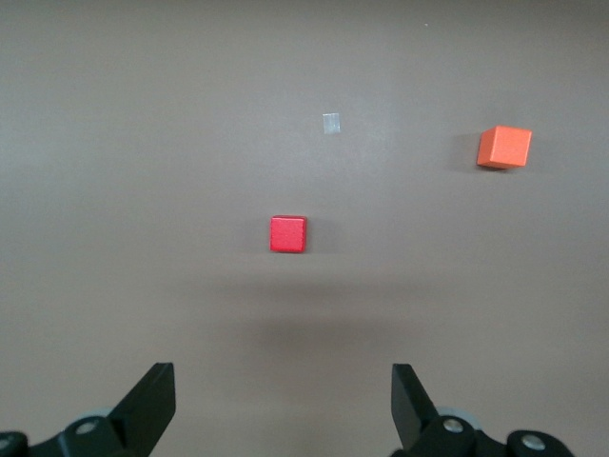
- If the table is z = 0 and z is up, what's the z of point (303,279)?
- Its height is 0.0 cm.
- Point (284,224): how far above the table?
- Its height is 4.7 cm.
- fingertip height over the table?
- I'd estimate 41.3 cm.
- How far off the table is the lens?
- The camera is at 56.9 cm.
